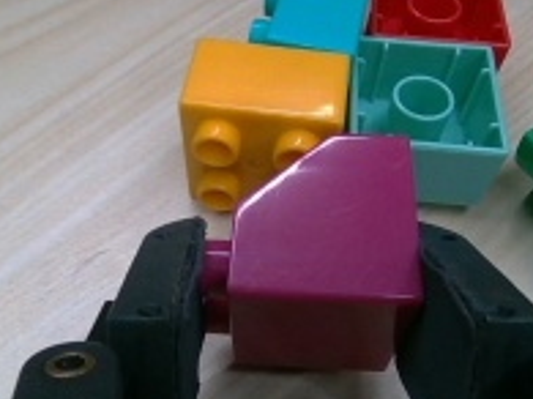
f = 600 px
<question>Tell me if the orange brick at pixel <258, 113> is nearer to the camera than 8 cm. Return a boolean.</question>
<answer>False</answer>
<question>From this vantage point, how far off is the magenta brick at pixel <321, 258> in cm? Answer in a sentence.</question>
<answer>Along the camera's viewing axis, the magenta brick at pixel <321, 258> is 8.7 cm out.</answer>
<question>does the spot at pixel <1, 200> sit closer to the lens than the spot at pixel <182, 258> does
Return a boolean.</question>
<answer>False</answer>
